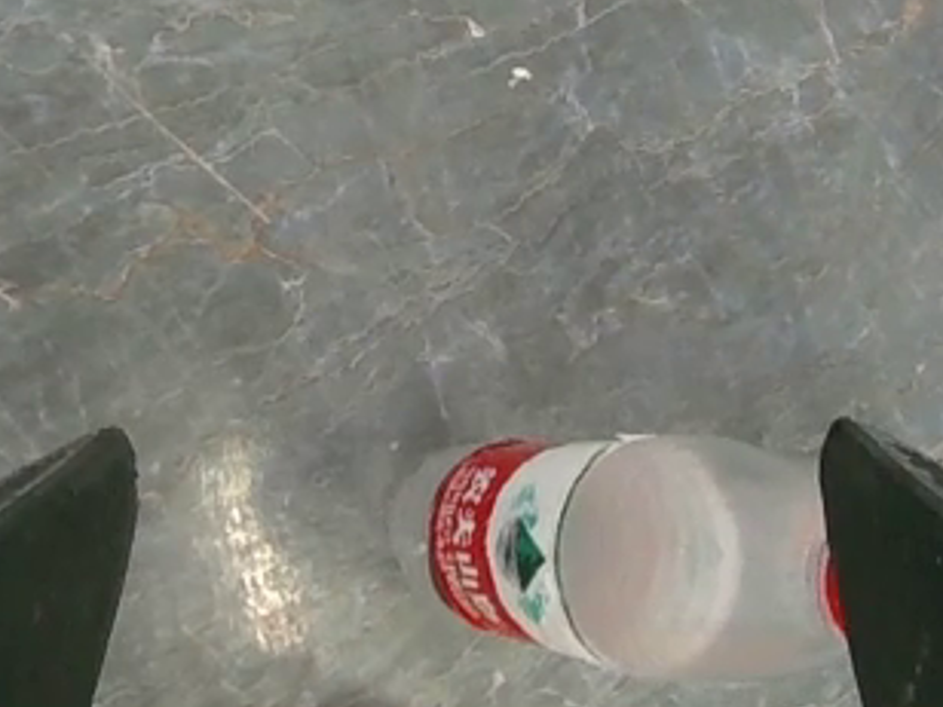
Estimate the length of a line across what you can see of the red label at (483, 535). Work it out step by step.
Physical size ~ 5.6 cm
Endpoints: (477, 625), (491, 445)
Size in the image = sqrt((491 - 477)**2 + (625 - 445)**2) = 181 px
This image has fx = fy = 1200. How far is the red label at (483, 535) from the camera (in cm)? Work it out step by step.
Depth = focal length * physical size / size in the image = 1200 * 5.6 / 181 = 37.1 cm
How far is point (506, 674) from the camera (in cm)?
44.8
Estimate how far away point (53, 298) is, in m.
0.387
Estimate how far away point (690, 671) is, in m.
0.298
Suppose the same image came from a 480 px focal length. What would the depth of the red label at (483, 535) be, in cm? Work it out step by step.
Depth = focal length * physical size / size in the image = 480 * 5.6 / 181 = 14.9 cm
